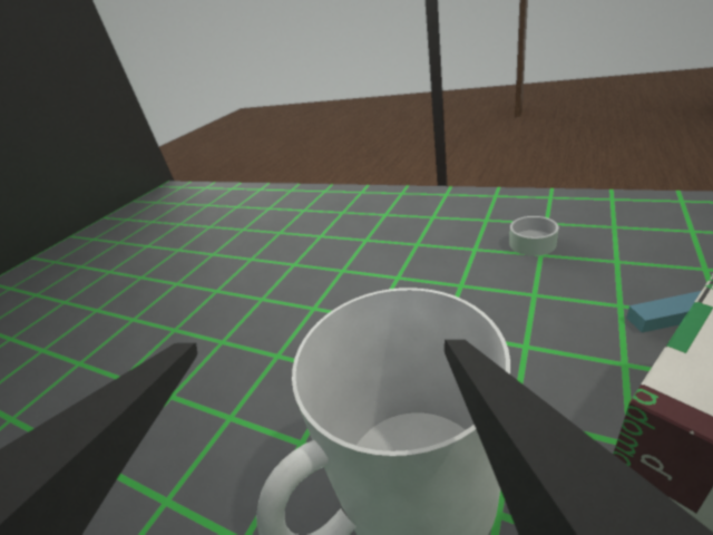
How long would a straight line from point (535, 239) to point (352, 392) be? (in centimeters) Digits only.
22
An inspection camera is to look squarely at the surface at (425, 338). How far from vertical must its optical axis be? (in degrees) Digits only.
89
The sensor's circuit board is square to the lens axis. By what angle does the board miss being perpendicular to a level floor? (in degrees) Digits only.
34
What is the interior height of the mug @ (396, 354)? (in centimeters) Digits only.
9
